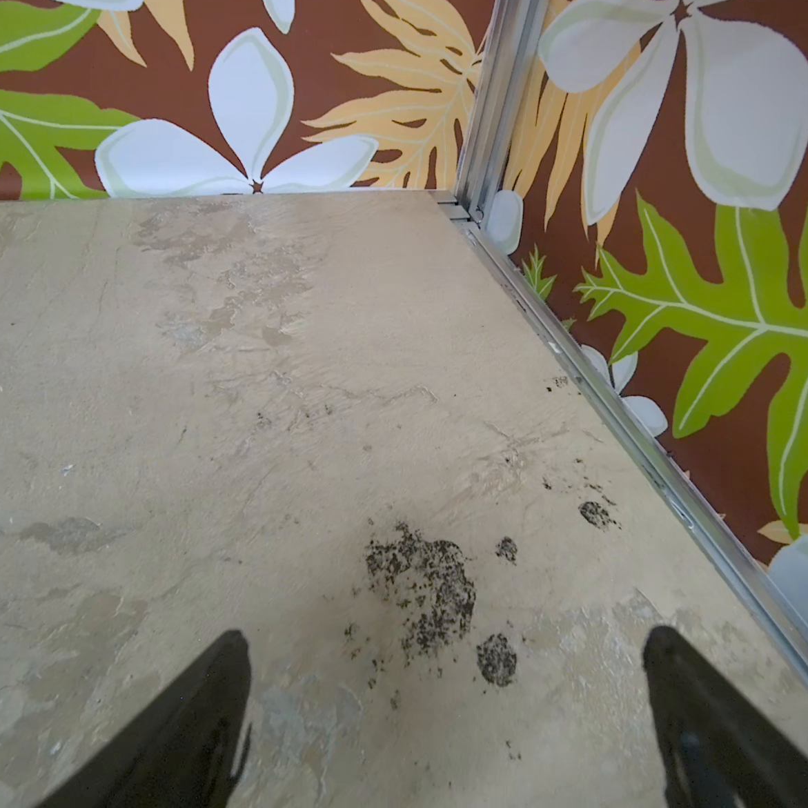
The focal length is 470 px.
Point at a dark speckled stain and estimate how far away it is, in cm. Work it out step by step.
Pixel: (421, 582)
Opposite edges: (391, 601), (464, 565)
Apparent size = sqrt((464 - 391)^2 + (601 - 565)^2) = 81 px
Physical size: about 3.8 cm
Depth = focal length * physical size / apparent size = 470 * 3.8 / 81 = 22.0 cm
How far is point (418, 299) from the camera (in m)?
0.349
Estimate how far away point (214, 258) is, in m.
0.330
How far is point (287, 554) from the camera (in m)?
0.211
